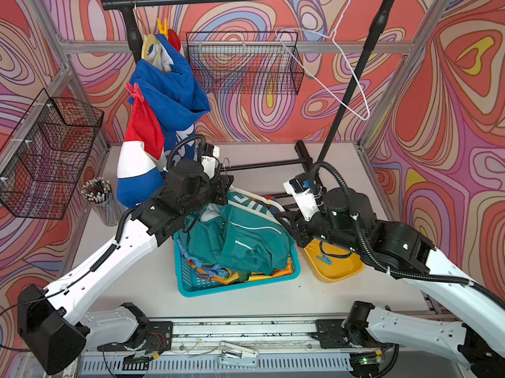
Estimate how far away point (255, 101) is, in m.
1.108
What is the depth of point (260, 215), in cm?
69.8
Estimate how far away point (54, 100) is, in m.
0.828
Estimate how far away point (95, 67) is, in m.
0.976
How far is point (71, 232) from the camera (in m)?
1.003
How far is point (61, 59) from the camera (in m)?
0.915
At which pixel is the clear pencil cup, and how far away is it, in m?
(96, 193), 0.839 m
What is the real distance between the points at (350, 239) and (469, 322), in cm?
20.5
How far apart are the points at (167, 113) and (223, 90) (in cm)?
49.1
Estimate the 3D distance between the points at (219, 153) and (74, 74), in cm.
67.9
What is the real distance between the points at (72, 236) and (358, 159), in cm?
120.2
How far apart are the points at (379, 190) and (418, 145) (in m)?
0.267
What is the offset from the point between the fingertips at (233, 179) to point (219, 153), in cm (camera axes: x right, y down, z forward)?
-3.7, -6.7, -7.1
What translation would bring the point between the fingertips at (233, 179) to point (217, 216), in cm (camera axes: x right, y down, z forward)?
-4.5, 11.4, 8.8
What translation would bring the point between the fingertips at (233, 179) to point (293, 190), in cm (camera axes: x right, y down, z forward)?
11.6, 1.6, -17.1
